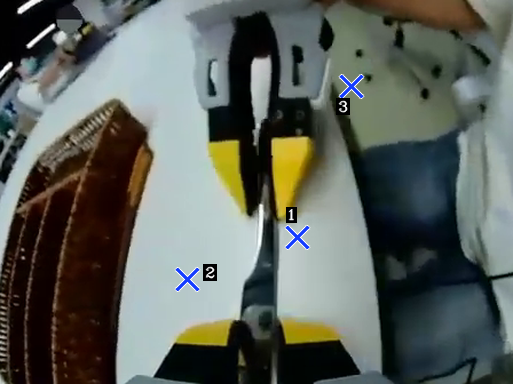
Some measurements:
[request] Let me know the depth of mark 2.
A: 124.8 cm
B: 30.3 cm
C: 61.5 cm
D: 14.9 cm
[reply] D
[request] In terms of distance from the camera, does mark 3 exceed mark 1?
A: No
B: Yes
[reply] B
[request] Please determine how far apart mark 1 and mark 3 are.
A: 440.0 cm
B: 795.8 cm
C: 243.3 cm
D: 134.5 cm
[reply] D
